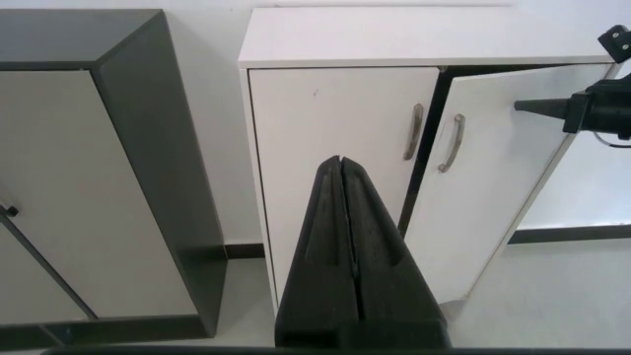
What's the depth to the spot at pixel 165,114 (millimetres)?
572 millimetres

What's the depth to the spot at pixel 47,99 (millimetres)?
395 millimetres

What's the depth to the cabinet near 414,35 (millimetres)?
459 millimetres

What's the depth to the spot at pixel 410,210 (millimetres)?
568 millimetres

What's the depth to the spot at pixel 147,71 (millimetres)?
509 millimetres

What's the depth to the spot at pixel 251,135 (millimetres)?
440 millimetres

